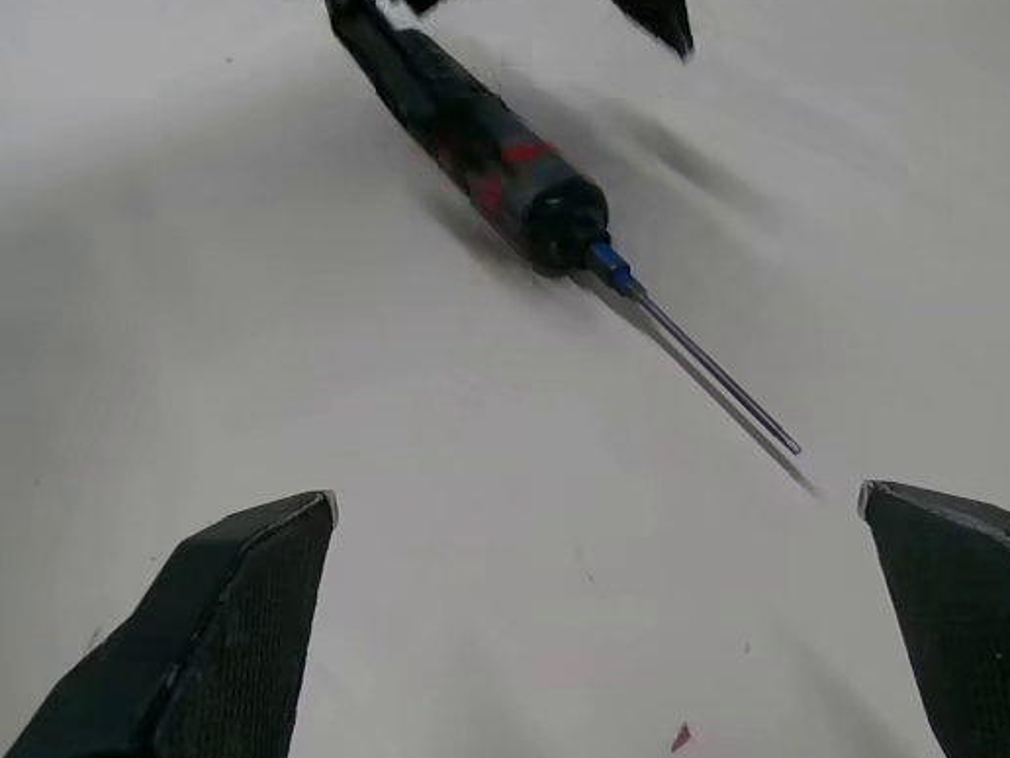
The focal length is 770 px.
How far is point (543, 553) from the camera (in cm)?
20.7
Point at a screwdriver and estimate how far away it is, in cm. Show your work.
Pixel: (547, 208)
Edges: (517, 253), (586, 178)
Apparent span = sqrt((586 - 517)**2 + (253 - 178)**2) = 102 px
Actual span ~ 3.5 cm
Depth = focal length * actual span / apparent span = 770 * 3.5 / 102 = 26.4 cm
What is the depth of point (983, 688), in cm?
7.5
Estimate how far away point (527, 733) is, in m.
0.17
